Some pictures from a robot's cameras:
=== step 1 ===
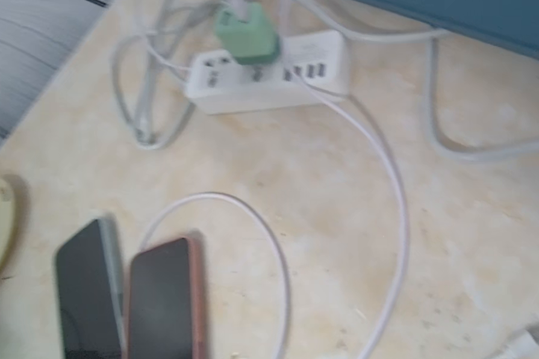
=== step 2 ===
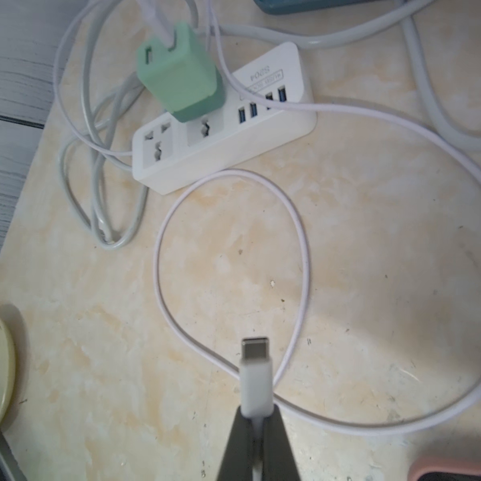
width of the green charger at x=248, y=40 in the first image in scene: 0.045 meters
